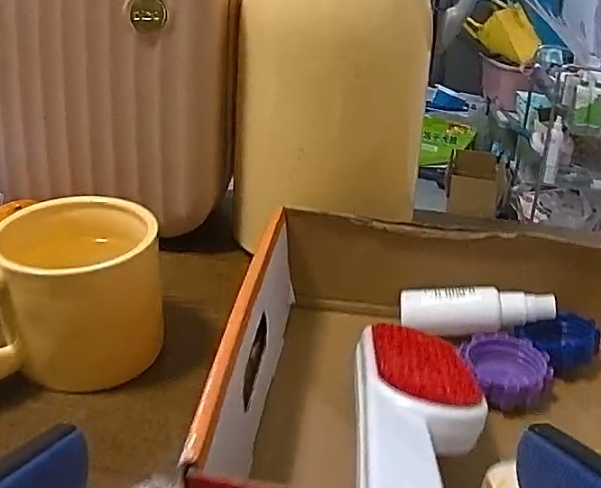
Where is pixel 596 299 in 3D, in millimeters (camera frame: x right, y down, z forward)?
(193, 36, 410)

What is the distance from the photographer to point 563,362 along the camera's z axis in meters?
0.370

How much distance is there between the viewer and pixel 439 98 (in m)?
2.803

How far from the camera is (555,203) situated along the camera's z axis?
2.045 metres

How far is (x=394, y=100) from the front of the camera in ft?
1.473

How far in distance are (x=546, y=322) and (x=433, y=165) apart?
2.315m

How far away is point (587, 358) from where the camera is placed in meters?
0.372

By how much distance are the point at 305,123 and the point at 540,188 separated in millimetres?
1764

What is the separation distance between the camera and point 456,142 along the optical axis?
2.619 meters

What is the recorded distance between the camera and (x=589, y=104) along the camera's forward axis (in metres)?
1.785

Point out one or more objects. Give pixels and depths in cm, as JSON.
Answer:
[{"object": "glossy yellow mug", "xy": [64, 295], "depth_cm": 31.7}]

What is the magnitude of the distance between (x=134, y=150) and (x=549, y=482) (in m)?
0.392

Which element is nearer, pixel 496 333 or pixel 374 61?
pixel 496 333

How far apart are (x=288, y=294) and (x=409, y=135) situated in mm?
148

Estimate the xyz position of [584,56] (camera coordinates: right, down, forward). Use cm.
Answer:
(94.4, -63.2, 205.4)

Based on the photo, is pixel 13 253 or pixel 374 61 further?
pixel 374 61

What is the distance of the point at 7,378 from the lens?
1.153 ft

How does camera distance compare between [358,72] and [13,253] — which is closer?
[13,253]
